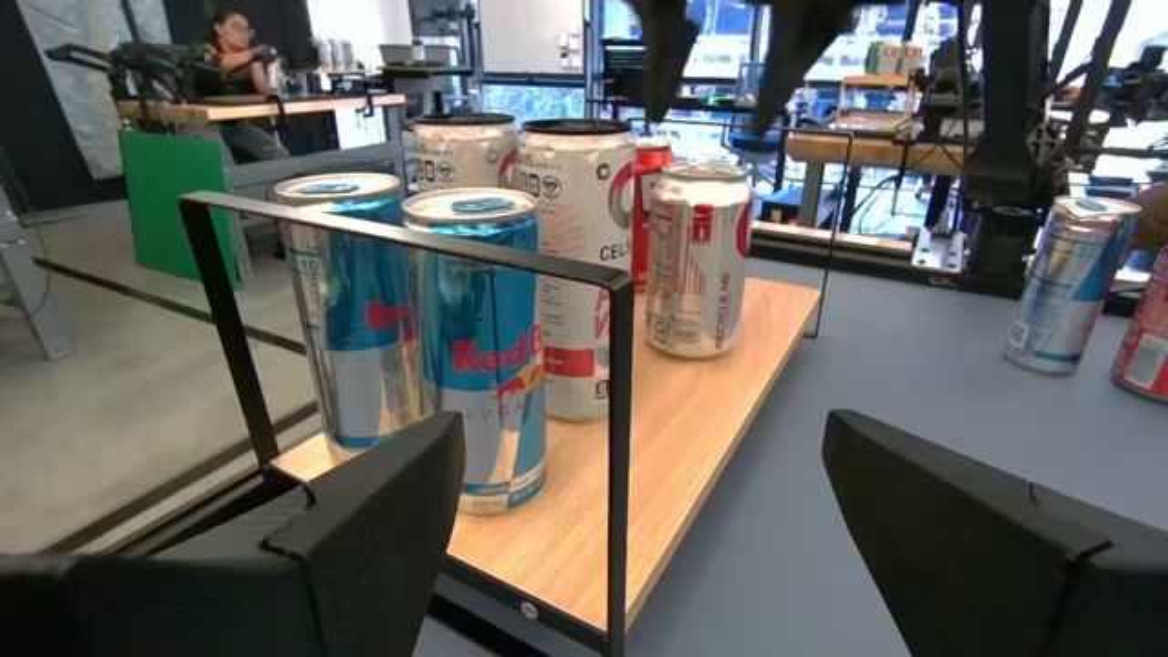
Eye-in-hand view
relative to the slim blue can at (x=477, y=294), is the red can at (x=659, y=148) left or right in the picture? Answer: right
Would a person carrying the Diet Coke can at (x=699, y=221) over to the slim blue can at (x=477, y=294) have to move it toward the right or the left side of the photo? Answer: left
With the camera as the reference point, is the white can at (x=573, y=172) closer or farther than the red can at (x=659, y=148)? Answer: closer
